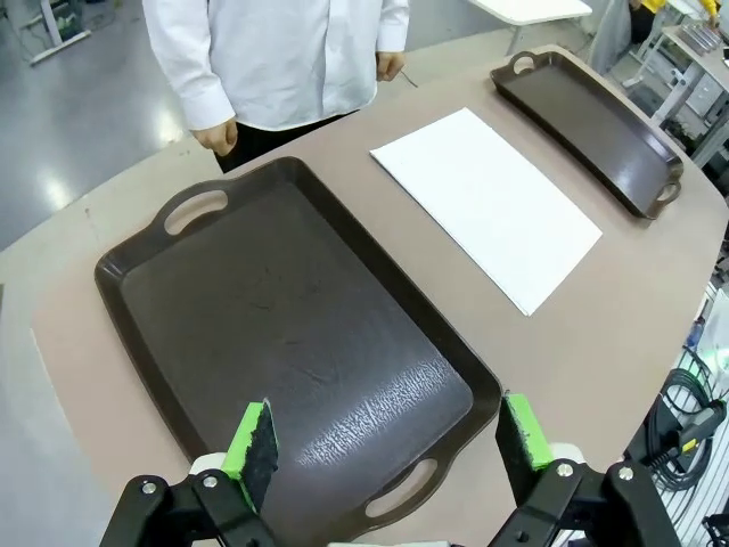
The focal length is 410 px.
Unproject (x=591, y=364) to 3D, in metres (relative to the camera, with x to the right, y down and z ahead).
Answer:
(0.286, 0.106, 0.456)

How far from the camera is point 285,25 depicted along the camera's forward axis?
533 millimetres

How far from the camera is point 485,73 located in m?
0.691

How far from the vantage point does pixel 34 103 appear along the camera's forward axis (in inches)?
66.64

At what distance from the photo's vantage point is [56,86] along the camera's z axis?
69.59 inches

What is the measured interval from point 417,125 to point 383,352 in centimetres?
35.7

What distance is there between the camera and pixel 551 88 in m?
0.704

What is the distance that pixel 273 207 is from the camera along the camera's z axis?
487 mm

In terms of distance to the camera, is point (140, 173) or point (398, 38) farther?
point (140, 173)

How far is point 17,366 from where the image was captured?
112.5 cm

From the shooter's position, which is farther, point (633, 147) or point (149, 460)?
point (633, 147)

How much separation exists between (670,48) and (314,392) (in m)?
4.109

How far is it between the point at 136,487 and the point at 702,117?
3861mm

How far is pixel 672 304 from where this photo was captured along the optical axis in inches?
20.41

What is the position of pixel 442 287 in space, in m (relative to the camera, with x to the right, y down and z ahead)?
(0.092, 0.009, 0.474)

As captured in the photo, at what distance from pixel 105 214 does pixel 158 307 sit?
1372mm

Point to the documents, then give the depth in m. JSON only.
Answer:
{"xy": [488, 205], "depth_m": 0.541}

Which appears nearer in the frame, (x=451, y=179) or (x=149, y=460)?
(x=149, y=460)
